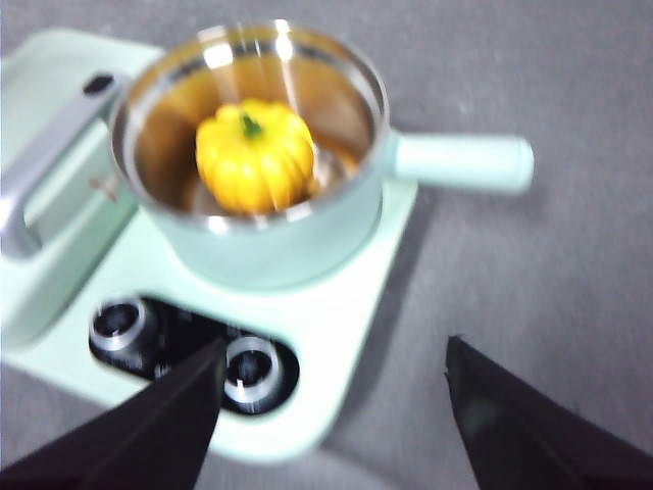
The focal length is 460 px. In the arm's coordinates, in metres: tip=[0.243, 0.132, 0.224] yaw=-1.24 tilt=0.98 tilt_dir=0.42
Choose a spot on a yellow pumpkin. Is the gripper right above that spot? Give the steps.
Yellow pumpkin: at (253, 153)
Where the gripper would land: (374, 474)
Gap right in the image ≈ -0.064 m
Gap up in the image ≈ 0.166 m
Image right, in the arm's axes = (cos(yaw), sin(yaw)) = (cos(-1.24), sin(-1.24)) = (0.325, -0.946)
Image up, in the arm's axes = (-sin(yaw), cos(yaw)) = (0.946, 0.325)
Move = gap right × image right + gap up × image up = -0.064 × (0.325, -0.946) + 0.166 × (0.946, 0.325) = (0.136, 0.114) m
Target = tip + move = (0.243, 0.132) + (0.136, 0.114) = (0.379, 0.246) m
Distance to move = √(0.136² + 0.114²) = 0.177 m
Lined up (within 0.02 m)? 0.177 ≥ 0.02, so no
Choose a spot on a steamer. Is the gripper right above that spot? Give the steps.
Steamer: at (256, 246)
Where the gripper would land: (374, 474)
Gap right in the image ≈ -0.052 m
Gap up in the image ≈ 0.090 m
Image right, in the arm's axes = (cos(yaw), sin(yaw)) = (cos(-1.24), sin(-1.24)) = (0.325, -0.946)
Image up, in the arm's axes = (-sin(yaw), cos(yaw)) = (0.946, 0.325)
Move = gap right × image right + gap up × image up = -0.052 × (0.325, -0.946) + 0.090 × (0.946, 0.325) = (0.068, 0.078) m
Target = tip + move = (0.243, 0.132) + (0.068, 0.078) = (0.311, 0.210) m
Distance to move = √(0.068² + 0.078²) = 0.103 m
Lined up (within 0.02 m)? 0.103 ≥ 0.02, so no
